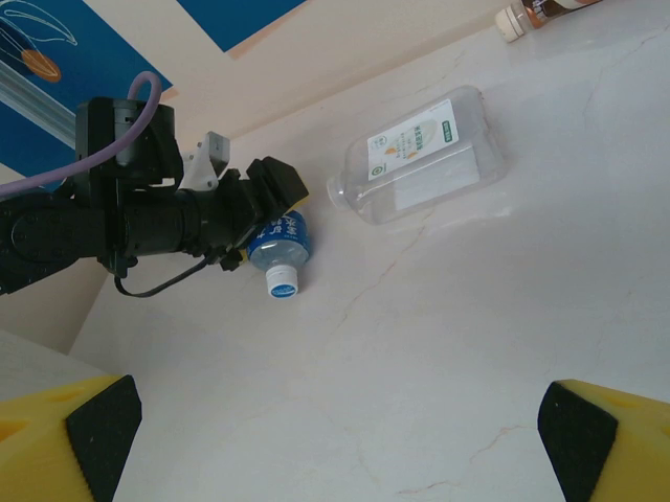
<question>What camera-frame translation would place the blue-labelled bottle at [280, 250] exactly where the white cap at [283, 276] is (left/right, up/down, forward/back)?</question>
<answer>Right 0.003 m, down 0.025 m, back 0.001 m.</answer>
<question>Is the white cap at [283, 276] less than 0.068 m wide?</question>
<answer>Yes.</answer>
